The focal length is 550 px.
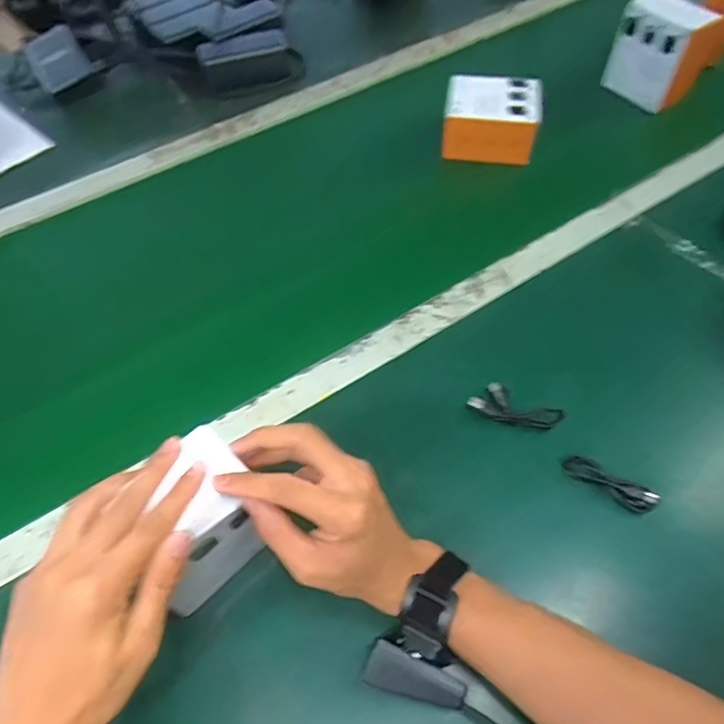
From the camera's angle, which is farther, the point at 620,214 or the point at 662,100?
the point at 662,100

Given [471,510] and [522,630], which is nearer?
[522,630]

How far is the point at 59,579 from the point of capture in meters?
0.315

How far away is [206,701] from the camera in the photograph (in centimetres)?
40.0

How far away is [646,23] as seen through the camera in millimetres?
728

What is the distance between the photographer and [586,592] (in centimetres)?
46.8

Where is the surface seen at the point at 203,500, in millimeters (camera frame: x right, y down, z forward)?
(-103, 90, 354)

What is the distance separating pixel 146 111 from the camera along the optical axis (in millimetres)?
836

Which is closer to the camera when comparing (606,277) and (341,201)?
(606,277)

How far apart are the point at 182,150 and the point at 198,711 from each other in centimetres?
69.5

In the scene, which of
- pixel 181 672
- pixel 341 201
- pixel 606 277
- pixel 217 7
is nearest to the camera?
pixel 181 672

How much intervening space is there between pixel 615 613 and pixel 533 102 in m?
0.591

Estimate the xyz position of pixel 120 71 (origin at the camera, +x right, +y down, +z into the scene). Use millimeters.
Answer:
(-380, -457, 859)

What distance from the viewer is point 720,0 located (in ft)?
2.508

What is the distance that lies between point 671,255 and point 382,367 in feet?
1.167

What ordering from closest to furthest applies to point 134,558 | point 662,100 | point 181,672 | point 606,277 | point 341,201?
point 134,558, point 181,672, point 606,277, point 662,100, point 341,201

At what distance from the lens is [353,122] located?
102.1cm

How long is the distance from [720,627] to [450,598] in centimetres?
22.4

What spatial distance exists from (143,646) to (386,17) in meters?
1.039

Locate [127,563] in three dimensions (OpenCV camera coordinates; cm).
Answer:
(-14.0, 12.0, 32.5)

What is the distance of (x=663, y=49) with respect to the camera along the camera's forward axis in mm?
727

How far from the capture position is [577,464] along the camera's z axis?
1.539 ft

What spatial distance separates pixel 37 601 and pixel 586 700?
0.335 meters
